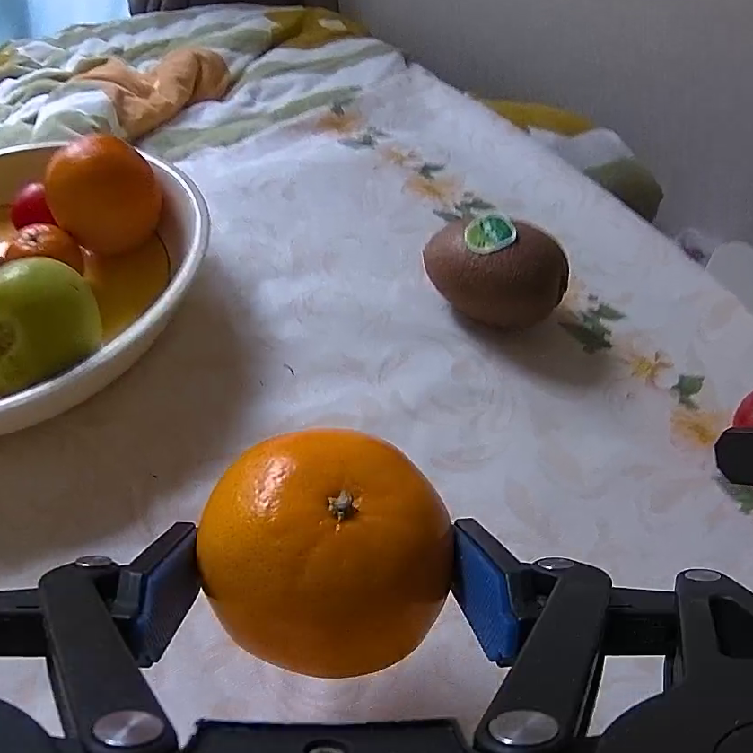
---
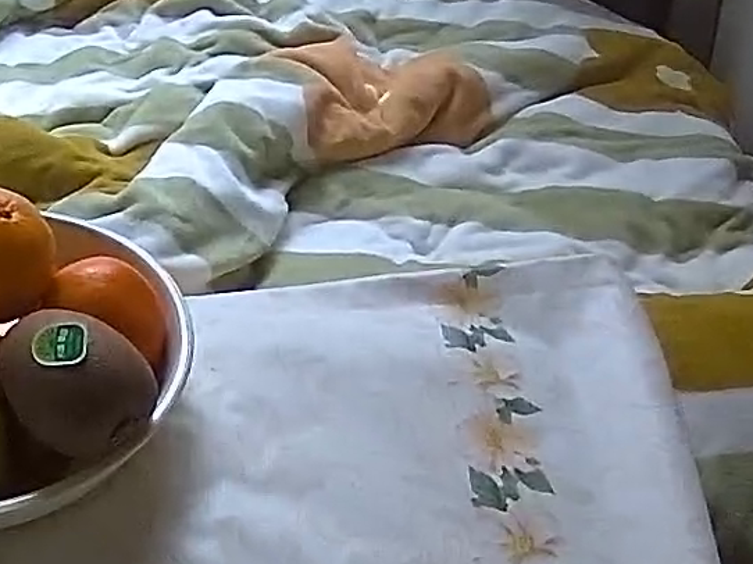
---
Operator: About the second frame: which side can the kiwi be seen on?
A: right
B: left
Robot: B
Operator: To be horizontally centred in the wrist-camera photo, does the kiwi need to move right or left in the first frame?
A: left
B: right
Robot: A
